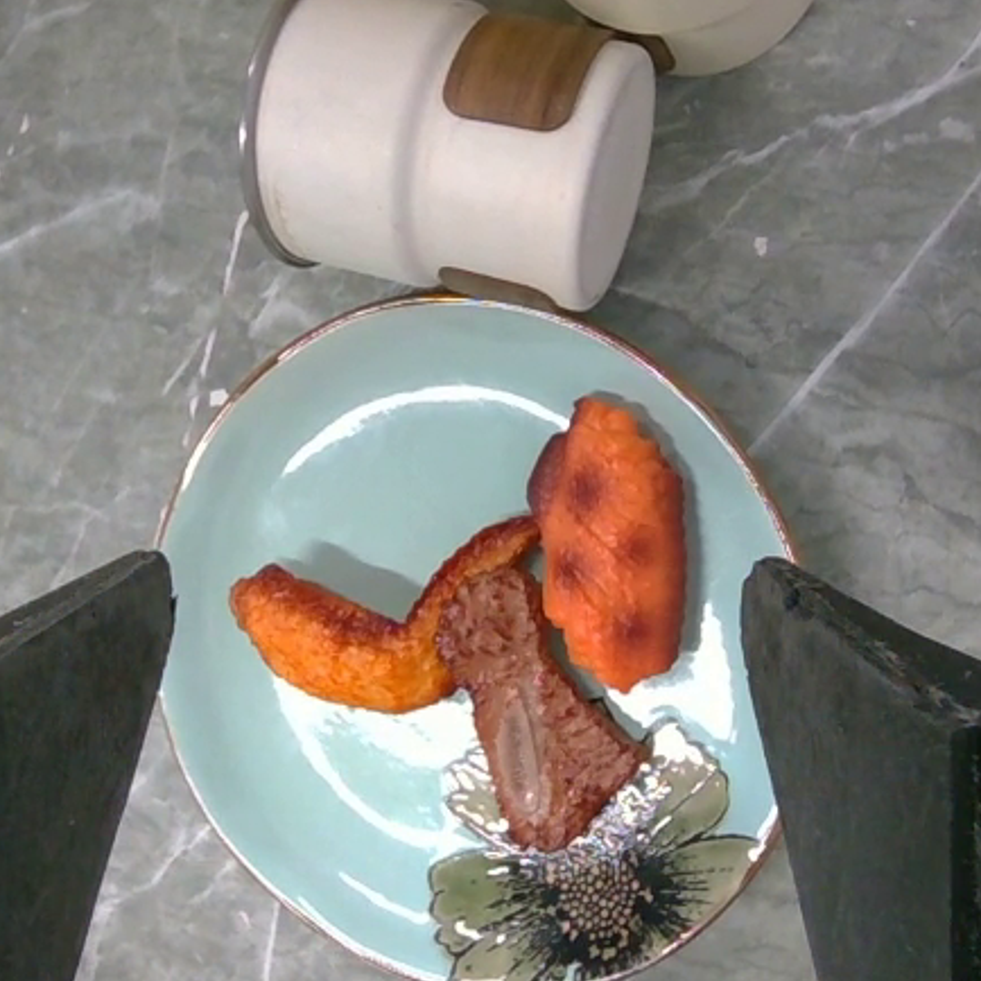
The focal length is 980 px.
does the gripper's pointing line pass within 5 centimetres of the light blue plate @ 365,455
no
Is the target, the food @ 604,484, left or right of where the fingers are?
right
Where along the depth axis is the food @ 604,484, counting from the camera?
roughly 25.3 centimetres
